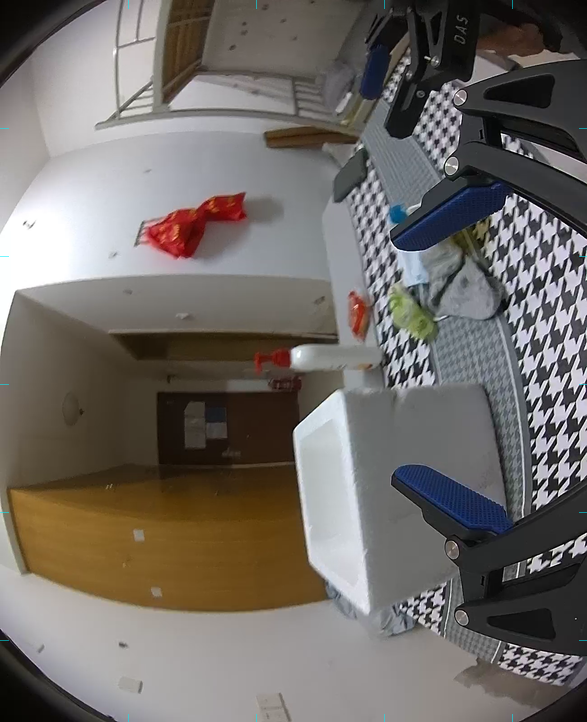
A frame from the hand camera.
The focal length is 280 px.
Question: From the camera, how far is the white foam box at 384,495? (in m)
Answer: 0.17m

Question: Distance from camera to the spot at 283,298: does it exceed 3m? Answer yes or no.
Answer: no

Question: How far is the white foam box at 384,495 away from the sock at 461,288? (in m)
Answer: 0.21m

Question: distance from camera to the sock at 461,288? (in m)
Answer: 0.25m

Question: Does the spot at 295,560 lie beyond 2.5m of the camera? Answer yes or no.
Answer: no

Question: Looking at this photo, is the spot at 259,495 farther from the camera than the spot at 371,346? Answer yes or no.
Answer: yes

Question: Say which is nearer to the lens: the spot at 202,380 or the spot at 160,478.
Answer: the spot at 160,478

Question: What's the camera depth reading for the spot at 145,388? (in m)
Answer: 3.43m

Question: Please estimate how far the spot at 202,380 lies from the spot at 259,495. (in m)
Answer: 2.38m

